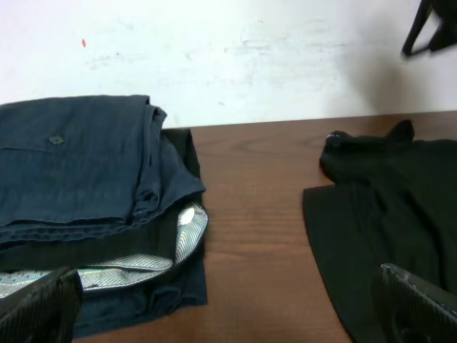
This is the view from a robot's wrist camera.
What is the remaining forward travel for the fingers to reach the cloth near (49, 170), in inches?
7.6 inches
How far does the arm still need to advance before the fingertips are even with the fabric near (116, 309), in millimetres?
110 millimetres
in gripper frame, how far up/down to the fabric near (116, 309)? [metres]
down: 0.145 metres
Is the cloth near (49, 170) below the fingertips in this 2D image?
no
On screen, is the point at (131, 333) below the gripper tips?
yes
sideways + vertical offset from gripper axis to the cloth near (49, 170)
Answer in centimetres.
left: 17.1 centimetres, down: 5.6 centimetres
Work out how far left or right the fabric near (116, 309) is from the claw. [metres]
left: 0.093 metres
